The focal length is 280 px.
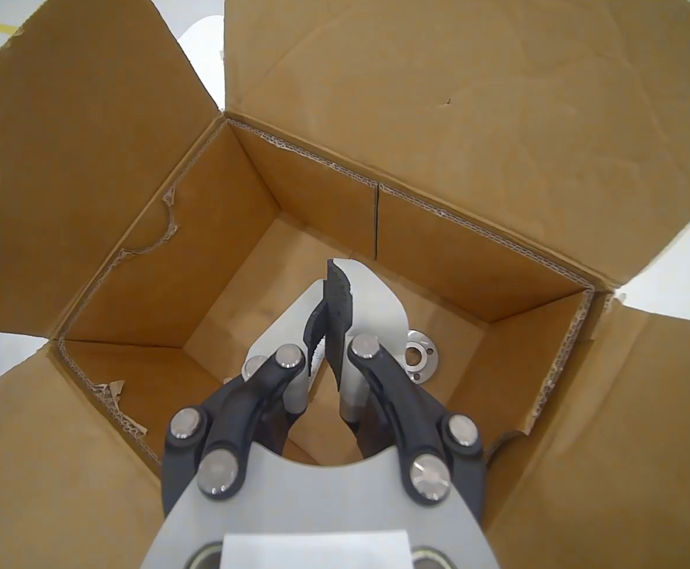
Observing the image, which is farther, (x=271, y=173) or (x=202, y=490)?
(x=271, y=173)

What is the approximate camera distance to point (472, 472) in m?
0.065

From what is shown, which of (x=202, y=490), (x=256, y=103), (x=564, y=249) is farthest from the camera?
(x=256, y=103)

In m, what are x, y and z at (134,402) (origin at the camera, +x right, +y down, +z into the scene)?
(-0.154, 0.086, 0.191)

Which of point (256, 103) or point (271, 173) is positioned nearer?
point (256, 103)

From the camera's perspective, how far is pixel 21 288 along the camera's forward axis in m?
0.160

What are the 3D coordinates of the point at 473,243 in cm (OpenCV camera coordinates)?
(8.5, -2.7, 19.1)

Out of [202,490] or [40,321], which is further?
[40,321]

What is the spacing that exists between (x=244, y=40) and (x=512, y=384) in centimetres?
30.0

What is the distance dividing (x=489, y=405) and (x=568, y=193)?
0.474 feet

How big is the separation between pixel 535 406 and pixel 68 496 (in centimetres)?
26.7

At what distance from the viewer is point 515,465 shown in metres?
0.148

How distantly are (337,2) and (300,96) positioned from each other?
0.057 meters

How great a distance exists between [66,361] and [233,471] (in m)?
0.224

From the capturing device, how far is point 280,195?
12.66 inches

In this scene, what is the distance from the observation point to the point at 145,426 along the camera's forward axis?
177mm

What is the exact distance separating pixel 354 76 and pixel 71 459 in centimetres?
28.8

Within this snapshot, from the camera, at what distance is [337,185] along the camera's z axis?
22.6 cm

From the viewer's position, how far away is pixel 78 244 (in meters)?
0.181

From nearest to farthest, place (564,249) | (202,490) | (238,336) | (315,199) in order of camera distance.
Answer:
(202,490) < (564,249) < (315,199) < (238,336)

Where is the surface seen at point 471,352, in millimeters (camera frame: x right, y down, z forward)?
(132, 73, 301)

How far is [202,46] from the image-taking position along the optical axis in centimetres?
49.4

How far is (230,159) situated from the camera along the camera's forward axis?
253 mm
